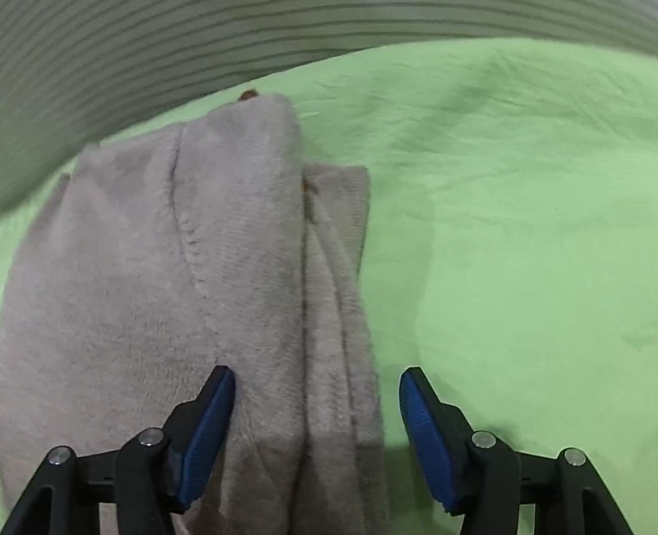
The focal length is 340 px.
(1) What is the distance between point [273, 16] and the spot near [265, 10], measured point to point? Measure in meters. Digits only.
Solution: 0.006
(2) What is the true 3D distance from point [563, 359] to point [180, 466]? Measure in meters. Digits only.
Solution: 0.122
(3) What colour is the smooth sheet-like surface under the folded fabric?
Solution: Light green
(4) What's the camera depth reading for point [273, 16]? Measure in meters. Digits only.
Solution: 0.142
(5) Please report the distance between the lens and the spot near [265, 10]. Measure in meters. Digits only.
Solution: 0.138
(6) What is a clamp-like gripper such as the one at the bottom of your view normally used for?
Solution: Grasping and holding objects
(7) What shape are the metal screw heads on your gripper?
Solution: Round
